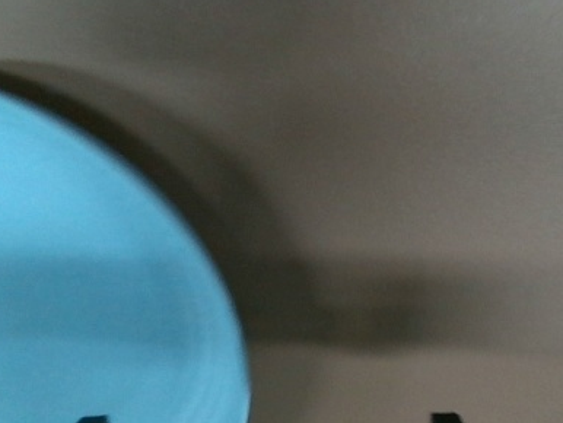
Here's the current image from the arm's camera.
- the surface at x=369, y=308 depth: 0.199 m
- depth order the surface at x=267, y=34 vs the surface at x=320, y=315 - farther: the surface at x=320, y=315
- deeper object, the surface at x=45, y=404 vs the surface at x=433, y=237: the surface at x=45, y=404
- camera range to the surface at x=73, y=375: 0.226 m
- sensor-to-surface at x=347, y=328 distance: 0.204 m
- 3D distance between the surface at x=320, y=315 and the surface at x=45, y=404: 0.123 m
